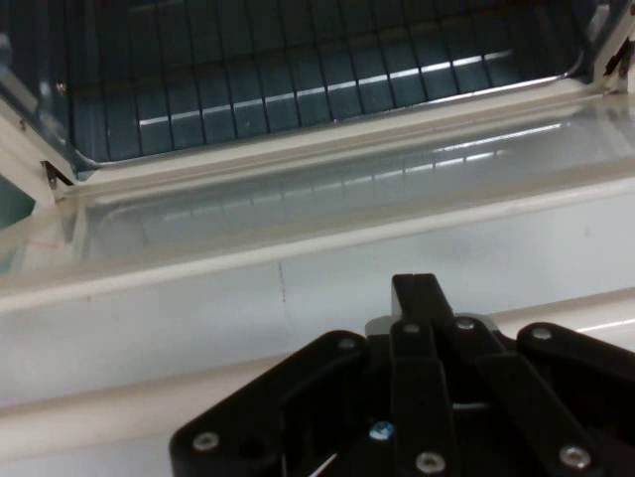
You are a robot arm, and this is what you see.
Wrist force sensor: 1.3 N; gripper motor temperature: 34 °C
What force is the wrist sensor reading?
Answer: The wrist force sensor reads 1.3 N.
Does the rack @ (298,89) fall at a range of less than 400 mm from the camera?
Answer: no
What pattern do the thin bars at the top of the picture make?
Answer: They make a grid of evenly spaced parallel bars crossed by another bar.
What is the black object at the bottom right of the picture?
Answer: a robot gripper
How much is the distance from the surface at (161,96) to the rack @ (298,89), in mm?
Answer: Estimated: 115 mm.
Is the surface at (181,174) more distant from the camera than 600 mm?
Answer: no
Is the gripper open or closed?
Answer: The gripper looks closed, with its fingers together.
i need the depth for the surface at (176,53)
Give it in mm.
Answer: 517 mm, roughly.
